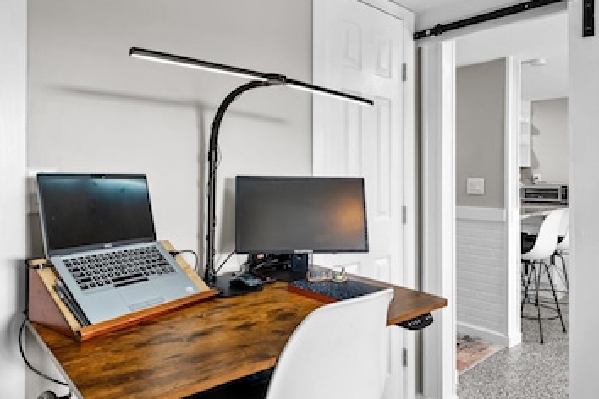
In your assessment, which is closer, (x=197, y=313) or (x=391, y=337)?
(x=197, y=313)

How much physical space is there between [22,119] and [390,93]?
6.08 feet

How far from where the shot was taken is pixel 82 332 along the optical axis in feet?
3.49

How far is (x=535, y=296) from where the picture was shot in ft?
16.0

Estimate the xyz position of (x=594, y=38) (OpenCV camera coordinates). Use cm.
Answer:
(125, -69, 202)

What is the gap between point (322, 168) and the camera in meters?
2.16

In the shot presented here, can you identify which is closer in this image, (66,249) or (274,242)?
(66,249)

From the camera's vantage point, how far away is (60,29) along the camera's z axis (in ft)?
4.41

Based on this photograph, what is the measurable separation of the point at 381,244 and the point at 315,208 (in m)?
0.77

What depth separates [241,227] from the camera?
175 centimetres

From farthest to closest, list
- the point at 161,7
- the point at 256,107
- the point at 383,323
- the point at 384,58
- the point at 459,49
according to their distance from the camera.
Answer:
the point at 459,49, the point at 384,58, the point at 256,107, the point at 161,7, the point at 383,323

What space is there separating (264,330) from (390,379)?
62.9 inches

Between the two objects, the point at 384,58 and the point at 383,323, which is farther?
the point at 384,58

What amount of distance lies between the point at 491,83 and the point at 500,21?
167cm

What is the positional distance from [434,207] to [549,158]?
14.7ft

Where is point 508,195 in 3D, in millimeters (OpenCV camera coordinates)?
(1667, -39, 3802)

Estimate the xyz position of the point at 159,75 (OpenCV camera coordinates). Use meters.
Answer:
(-0.49, -0.44, 1.58)

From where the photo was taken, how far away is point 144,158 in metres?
1.56

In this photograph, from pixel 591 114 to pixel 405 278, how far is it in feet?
3.99

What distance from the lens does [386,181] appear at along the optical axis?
8.36ft

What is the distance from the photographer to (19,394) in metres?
1.27

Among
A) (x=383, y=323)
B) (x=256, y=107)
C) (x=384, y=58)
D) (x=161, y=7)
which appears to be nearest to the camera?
(x=383, y=323)

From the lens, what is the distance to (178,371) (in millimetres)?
946
